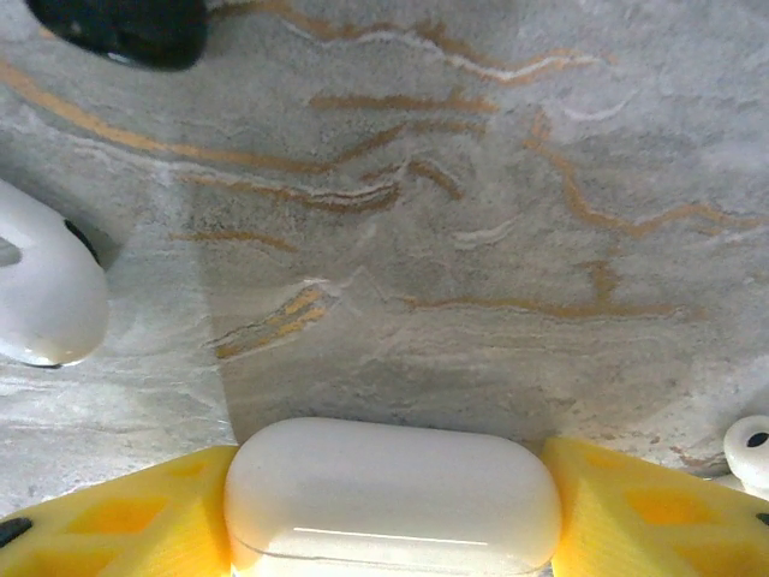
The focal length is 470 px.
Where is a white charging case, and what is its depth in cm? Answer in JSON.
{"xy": [329, 498], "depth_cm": 7.1}
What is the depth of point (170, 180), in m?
0.063
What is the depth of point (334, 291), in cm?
7.3
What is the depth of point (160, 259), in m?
0.070
